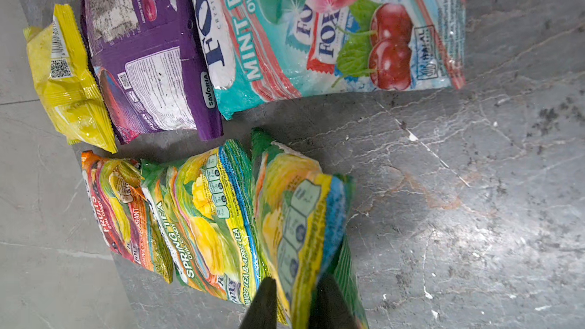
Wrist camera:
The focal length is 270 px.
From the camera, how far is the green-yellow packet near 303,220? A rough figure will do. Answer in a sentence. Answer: The green-yellow packet near 303,220 lies at roughly 93 millimetres from the camera.
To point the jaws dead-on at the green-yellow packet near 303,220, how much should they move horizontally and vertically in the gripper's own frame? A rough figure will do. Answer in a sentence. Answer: To line the gripper up with the green-yellow packet near 303,220 in its own frame, it should move 3 millimetres right and 23 millimetres up.
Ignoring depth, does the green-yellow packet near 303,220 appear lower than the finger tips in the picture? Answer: No.
